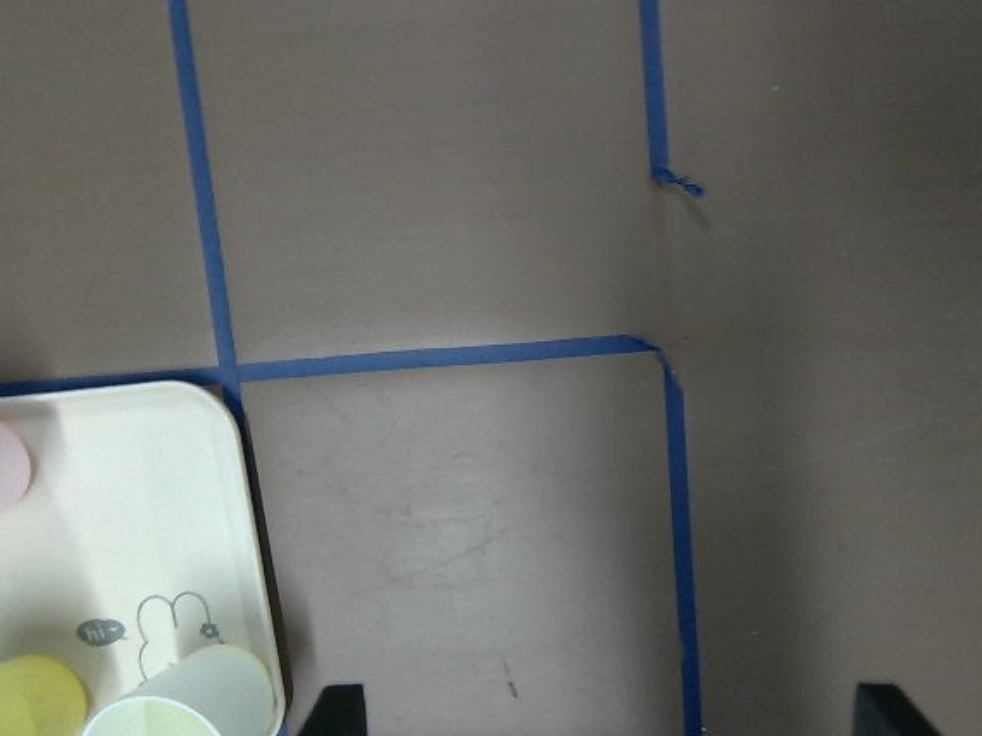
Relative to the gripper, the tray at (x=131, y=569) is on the left.
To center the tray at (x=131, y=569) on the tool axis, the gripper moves 0.234 meters left and 0.051 meters down.
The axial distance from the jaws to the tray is 0.251 meters.
